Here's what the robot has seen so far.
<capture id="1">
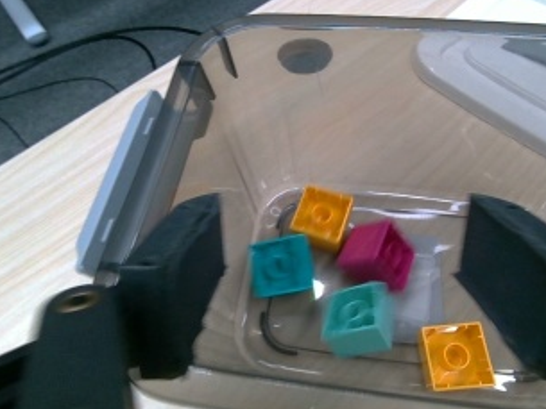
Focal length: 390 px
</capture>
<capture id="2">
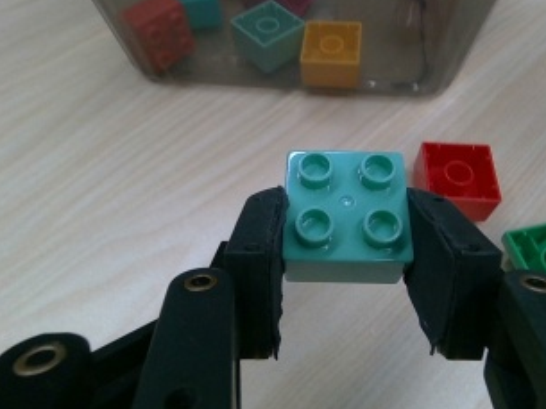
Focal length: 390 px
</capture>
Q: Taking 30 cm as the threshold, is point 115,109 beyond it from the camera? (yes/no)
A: no
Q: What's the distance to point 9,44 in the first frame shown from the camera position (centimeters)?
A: 143.5 cm
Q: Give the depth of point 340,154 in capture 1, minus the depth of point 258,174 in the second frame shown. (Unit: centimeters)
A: 4.2 cm
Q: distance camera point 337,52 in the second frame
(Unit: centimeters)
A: 20.0 cm
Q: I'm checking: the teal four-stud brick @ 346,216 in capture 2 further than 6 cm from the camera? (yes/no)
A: yes
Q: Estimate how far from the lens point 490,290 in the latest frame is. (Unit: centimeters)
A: 7.0 cm
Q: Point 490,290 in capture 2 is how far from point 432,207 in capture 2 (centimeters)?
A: 2.5 cm
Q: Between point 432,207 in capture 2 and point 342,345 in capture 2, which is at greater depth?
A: point 342,345 in capture 2
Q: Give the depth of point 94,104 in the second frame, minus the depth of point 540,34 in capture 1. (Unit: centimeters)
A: 8.5 cm
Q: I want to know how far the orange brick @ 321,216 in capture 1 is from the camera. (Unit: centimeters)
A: 24.4 cm
